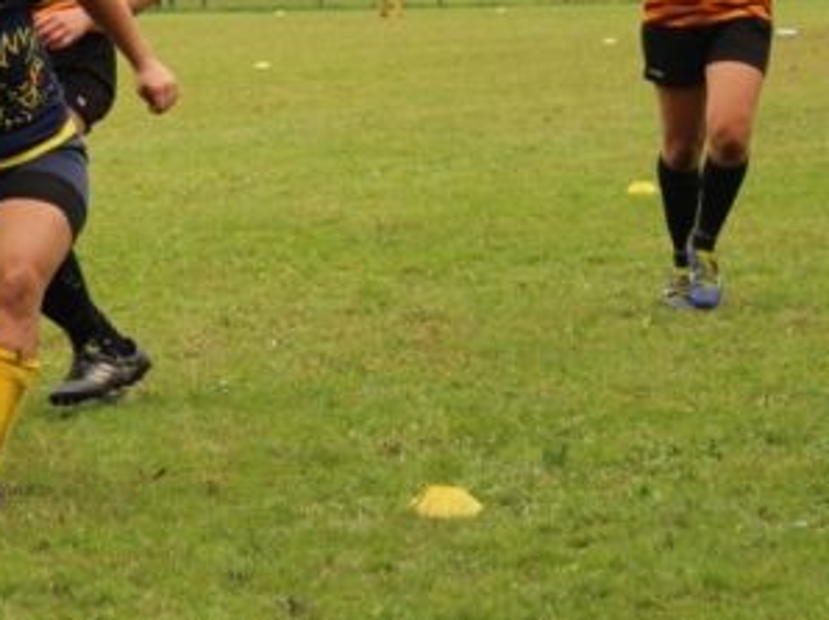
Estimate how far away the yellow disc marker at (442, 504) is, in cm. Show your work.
Edges: (411, 501), (483, 504)
Real size across the line of sight ≈ 16.7 cm
Size in the image = √((483 − 411)² + (504 − 501)²) = 72 px
Focal length ≈ 2300 px
Distance from the camera = focal length × real size ÷ size in the image = 2300 × 16.7 ÷ 72 = 533.5 cm
